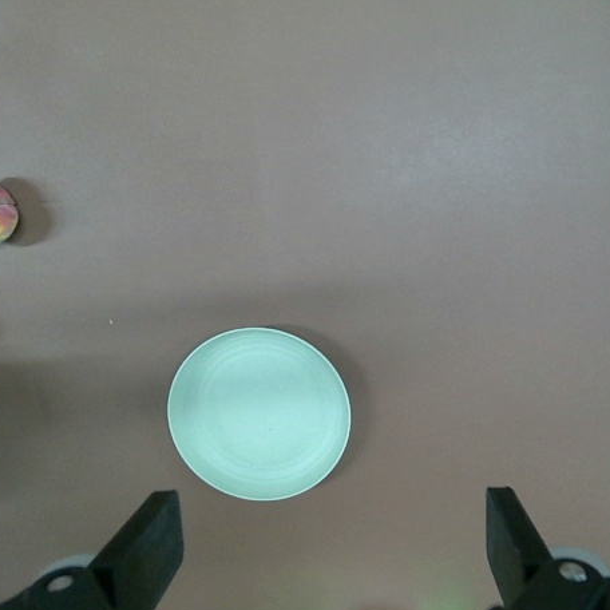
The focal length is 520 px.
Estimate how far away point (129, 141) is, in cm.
59.6
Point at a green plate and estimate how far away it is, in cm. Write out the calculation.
Location: (260, 404)
Edges: (169, 414), (349, 414)
Apparent size = 349 - 169 = 180 px
Physical size ≈ 22.2 cm
Depth = focal length · physical size / apparent size = 520 · 22.2 / 180 = 64.1 cm
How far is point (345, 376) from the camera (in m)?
0.644
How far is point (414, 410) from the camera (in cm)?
65.1
